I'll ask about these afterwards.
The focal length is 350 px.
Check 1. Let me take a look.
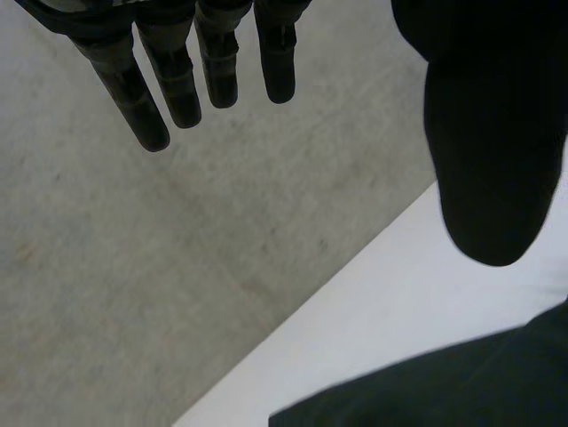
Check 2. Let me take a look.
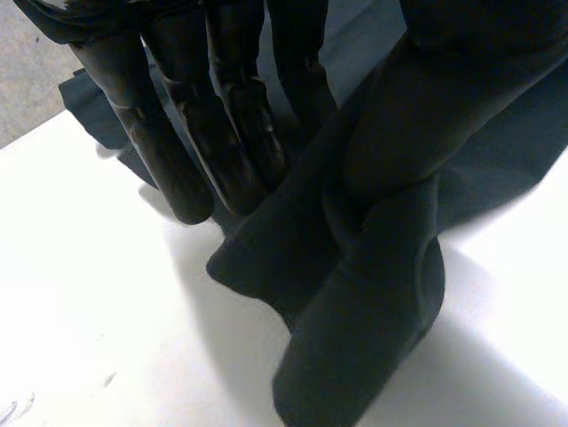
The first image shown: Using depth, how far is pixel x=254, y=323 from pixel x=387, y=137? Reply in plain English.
Around 55.5 centimetres, point to point.

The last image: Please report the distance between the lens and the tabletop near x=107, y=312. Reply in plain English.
About 29.6 centimetres.

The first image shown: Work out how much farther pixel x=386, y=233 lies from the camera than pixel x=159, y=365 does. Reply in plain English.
Roughly 17.0 centimetres.

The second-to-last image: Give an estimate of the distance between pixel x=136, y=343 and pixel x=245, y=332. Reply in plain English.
I get 21.0 centimetres.

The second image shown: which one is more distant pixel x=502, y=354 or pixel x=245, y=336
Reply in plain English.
That would be pixel x=245, y=336.

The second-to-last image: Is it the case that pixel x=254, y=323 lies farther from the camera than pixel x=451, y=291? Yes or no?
Yes.

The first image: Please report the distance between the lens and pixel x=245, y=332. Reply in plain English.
The camera is 71.7 centimetres from pixel x=245, y=332.

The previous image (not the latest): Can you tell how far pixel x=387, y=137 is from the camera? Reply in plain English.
88.3 centimetres.

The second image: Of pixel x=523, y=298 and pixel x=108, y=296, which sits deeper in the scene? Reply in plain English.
Pixel x=108, y=296 is more distant.

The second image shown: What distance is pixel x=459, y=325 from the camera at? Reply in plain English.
Somewhere near 22.3 centimetres.

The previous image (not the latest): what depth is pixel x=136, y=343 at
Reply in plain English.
Estimated at 64.3 centimetres.

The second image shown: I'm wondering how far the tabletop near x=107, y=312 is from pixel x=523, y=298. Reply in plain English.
Approximately 31.6 centimetres.

